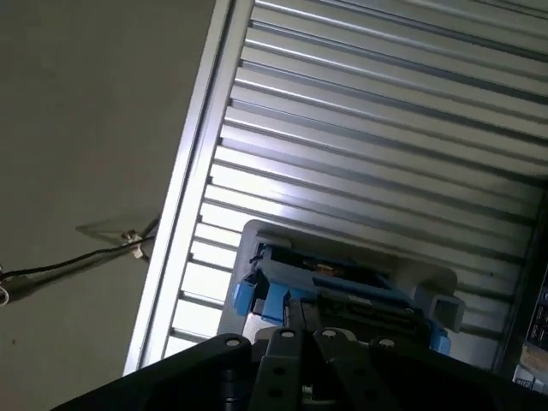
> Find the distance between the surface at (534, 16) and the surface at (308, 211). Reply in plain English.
About 11.5 inches.
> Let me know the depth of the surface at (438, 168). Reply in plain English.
About 13.0 inches from the camera.
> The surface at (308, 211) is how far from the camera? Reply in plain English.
13.2 inches.
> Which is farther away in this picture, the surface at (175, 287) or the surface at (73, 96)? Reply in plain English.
Farther: the surface at (73, 96)
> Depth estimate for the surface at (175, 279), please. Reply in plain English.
Roughly 13.3 inches.
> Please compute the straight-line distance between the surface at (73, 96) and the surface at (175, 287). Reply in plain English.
~43.1 inches
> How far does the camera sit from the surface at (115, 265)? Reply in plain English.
About 45.0 inches from the camera.
